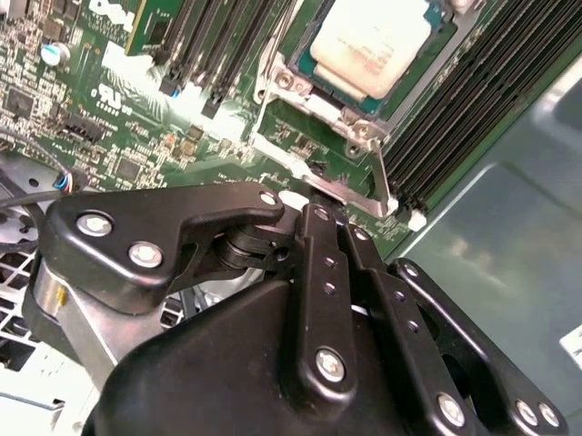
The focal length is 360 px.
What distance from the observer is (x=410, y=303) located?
0.095m

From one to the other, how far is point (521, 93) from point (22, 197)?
0.261 meters

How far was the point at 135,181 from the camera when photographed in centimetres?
20.2

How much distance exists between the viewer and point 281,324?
0.076 m

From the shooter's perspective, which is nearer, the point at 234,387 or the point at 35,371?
the point at 234,387

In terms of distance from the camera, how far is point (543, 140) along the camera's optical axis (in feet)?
0.553

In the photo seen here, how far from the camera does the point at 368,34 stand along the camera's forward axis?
6.18 inches

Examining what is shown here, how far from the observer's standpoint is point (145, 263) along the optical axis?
6.8cm

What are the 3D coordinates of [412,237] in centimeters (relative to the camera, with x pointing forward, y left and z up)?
(22.1, -7.5, -1.3)

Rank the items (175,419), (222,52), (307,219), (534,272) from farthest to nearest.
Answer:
(222,52), (534,272), (307,219), (175,419)

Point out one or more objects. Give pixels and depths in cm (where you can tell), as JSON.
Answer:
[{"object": "silvery metal bar", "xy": [346, 194]}, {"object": "cpu cover", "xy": [275, 76], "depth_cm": 16.8}]

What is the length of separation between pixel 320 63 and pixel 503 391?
0.465 feet

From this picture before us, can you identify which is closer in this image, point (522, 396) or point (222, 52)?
point (522, 396)

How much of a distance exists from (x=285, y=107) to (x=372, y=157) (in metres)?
0.054

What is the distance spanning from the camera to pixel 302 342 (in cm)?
6.4

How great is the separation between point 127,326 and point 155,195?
33 millimetres

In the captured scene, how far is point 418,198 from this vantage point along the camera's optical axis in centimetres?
20.3

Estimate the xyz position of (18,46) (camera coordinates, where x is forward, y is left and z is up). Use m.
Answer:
(0.165, 0.125, 0.078)
